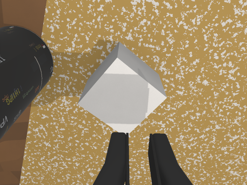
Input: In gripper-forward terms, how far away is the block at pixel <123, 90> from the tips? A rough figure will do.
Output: 6 cm
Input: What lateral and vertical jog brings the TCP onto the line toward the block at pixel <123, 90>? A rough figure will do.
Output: Left by 1 cm; up by 1 cm
